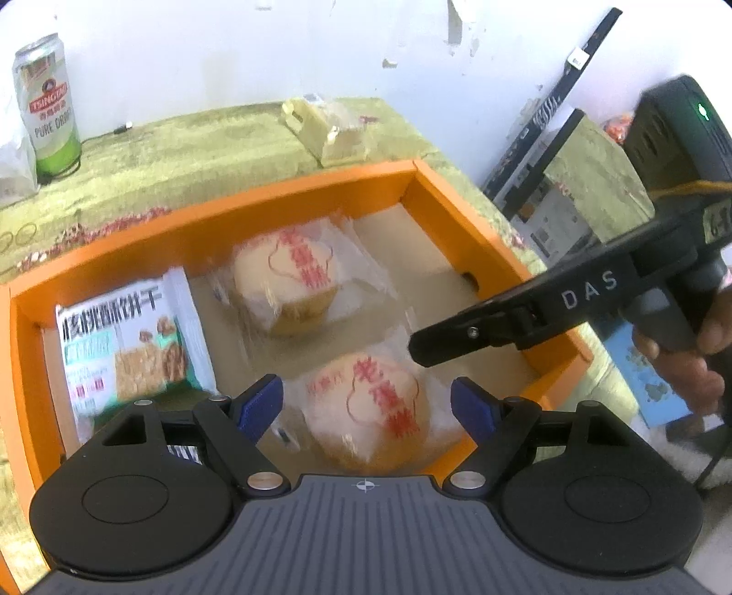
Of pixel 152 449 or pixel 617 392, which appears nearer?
pixel 152 449

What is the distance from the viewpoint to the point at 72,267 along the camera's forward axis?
159mm

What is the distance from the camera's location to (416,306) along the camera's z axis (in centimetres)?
27.1

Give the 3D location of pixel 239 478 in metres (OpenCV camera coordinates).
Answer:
(-0.026, 0.036, 0.061)

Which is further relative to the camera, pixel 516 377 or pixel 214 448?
pixel 516 377

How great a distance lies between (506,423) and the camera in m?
0.08

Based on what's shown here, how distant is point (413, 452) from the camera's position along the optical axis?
0.17 meters

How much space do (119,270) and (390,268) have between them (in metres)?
0.21

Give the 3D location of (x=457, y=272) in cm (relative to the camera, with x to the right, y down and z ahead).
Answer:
(8.3, -2.6, 30.7)

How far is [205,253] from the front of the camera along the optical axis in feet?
0.73

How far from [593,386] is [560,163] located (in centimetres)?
61.1

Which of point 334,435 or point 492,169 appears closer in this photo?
point 334,435

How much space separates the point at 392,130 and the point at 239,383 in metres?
0.39

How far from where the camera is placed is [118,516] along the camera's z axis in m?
0.04

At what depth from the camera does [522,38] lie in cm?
48.2

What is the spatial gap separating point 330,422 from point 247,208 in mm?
150

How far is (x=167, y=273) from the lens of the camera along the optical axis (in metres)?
0.20

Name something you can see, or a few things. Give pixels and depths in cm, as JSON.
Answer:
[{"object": "white wall", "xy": [229, 46], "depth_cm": 30.6}]
